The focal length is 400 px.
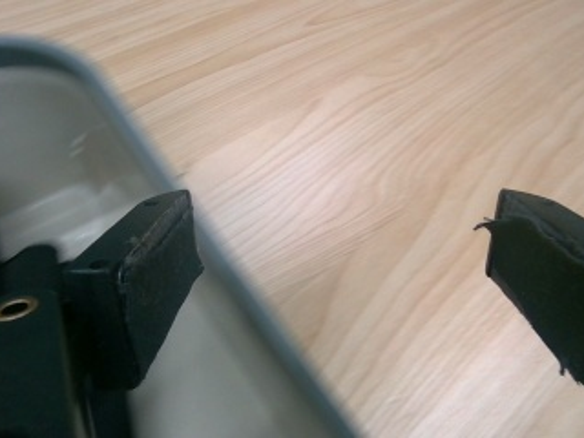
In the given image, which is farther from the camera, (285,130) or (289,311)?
(285,130)

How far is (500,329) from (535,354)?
0.072 ft

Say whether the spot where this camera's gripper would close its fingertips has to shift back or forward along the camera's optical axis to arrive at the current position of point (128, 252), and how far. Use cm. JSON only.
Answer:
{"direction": "back", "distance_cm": 3.6}

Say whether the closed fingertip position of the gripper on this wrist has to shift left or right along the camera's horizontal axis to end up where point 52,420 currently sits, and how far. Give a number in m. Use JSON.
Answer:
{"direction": "left", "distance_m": 0.046}

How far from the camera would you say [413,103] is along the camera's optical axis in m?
0.276

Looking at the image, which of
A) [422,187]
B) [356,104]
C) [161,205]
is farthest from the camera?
[356,104]

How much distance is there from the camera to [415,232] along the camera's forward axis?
0.230 metres

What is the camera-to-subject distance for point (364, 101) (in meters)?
0.271

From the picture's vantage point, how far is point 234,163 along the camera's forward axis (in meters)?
0.237

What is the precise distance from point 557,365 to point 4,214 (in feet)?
0.986

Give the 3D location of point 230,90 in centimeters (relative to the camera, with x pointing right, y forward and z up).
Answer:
(-4.0, 26.2, 8.4)

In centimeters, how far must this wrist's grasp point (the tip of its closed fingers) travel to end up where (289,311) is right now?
10.3

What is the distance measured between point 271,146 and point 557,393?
0.684 feet

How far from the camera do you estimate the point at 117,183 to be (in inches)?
8.77

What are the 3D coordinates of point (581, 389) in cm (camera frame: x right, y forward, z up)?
(15.3, 19.9, -9.0)

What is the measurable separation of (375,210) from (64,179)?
0.566 feet

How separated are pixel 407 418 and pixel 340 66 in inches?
9.00

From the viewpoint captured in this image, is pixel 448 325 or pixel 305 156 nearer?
pixel 448 325

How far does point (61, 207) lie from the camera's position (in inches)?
8.44

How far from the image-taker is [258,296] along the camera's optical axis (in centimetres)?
20.4

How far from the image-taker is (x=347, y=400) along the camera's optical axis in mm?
186

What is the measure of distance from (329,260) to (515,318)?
0.358 ft

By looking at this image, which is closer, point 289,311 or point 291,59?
point 289,311

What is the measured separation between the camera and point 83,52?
0.261 meters

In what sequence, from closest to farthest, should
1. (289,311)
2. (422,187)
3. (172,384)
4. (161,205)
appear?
(161,205), (172,384), (289,311), (422,187)

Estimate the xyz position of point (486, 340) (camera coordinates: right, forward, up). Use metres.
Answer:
(0.104, 0.205, -0.065)

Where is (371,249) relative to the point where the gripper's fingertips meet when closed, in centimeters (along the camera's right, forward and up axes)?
(2.8, 11.1, -1.5)
